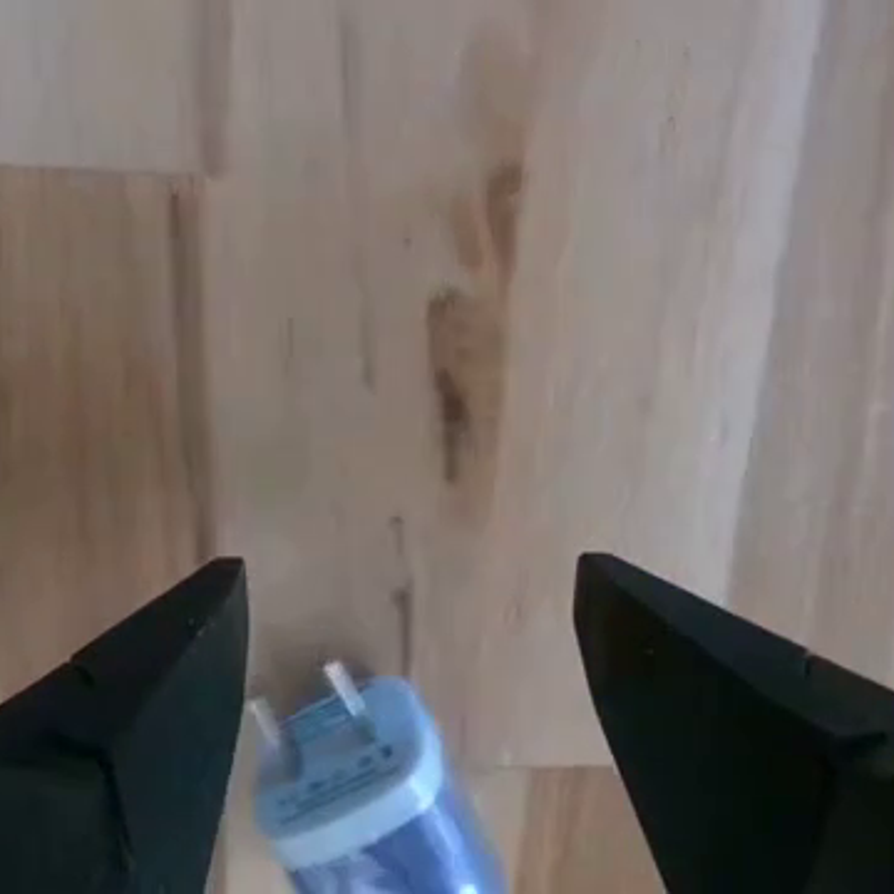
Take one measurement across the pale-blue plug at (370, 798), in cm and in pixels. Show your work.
Real size: about 2.7 cm
Opposite edges: (270, 844), (447, 764)
Apparent size = sqrt((447 - 270)^2 + (844 - 764)^2) = 194 px
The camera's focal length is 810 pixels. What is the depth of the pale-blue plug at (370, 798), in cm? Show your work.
Depth = focal length * real size / apparent size = 810 * 2.7 / 194 = 11.3 cm
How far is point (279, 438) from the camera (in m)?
0.127
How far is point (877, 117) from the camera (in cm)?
12.2
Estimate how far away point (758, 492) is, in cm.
13.6
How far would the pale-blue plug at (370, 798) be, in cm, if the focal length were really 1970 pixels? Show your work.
Depth = focal length * real size / apparent size = 1970 * 2.7 / 194 = 27.4 cm
